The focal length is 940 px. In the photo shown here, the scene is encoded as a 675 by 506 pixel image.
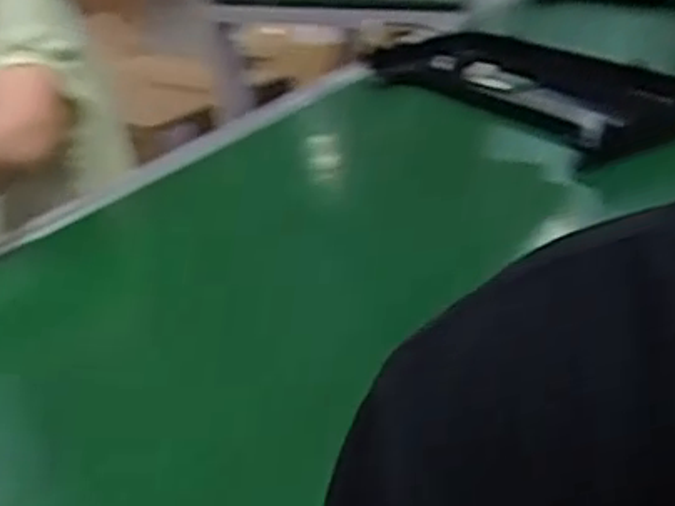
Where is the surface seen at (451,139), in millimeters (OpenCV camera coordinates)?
(142, -141, 1173)

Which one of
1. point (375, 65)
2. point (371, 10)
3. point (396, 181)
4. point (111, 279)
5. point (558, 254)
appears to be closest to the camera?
point (558, 254)

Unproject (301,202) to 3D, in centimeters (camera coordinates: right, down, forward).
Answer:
(-4.4, -6.2, 116.5)

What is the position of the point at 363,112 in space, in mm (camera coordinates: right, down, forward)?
(37, -200, 1344)

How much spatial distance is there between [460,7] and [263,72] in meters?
0.849

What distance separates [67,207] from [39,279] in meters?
0.128

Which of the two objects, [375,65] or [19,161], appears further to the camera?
[375,65]

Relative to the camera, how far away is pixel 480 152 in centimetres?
111.1

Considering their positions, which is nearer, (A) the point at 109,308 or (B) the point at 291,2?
(A) the point at 109,308

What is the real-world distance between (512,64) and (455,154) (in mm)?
246

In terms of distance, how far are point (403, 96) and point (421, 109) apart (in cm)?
7.7

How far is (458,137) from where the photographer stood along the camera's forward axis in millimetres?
1172

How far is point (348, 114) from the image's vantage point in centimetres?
135.5

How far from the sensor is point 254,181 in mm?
1196

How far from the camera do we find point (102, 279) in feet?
3.440

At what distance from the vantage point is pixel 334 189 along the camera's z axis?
3.874ft

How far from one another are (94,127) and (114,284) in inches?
8.27

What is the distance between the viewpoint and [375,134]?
4.198 feet

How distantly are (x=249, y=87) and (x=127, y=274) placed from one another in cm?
154.4

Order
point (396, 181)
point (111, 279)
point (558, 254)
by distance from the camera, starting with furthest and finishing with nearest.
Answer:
point (396, 181)
point (111, 279)
point (558, 254)

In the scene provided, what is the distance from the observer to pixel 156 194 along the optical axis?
1.116 metres

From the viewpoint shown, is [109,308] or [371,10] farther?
[371,10]

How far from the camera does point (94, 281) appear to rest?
104.4 centimetres
